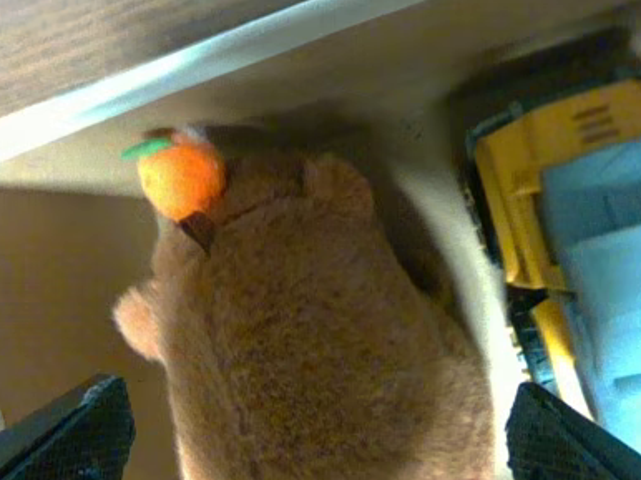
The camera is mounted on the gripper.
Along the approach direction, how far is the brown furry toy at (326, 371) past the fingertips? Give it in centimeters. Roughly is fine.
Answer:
Approximately 1 cm.
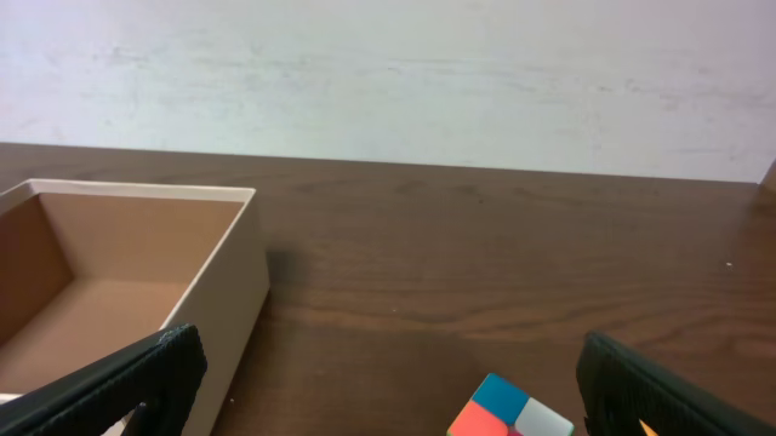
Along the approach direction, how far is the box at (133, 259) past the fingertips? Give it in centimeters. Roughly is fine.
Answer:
Approximately 22 cm.
